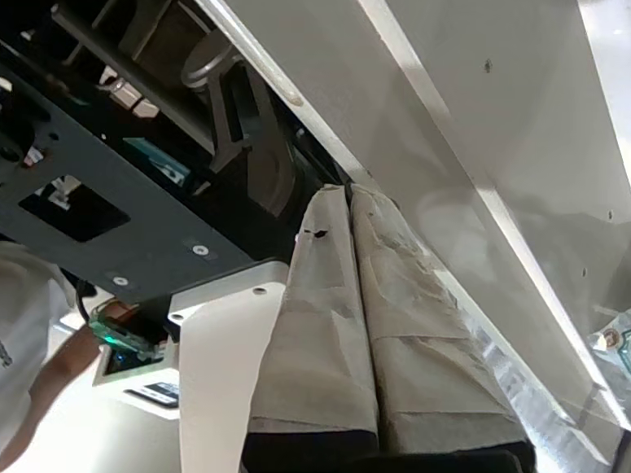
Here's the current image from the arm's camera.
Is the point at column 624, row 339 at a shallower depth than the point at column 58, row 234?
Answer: No
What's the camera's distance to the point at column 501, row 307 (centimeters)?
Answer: 40.3 cm
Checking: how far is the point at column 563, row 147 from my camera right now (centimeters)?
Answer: 40.8 cm
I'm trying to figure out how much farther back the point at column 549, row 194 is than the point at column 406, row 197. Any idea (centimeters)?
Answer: 10.9 cm
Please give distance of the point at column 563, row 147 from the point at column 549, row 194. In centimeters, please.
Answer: 3.8 cm
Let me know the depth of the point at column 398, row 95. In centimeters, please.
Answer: 28.0 cm
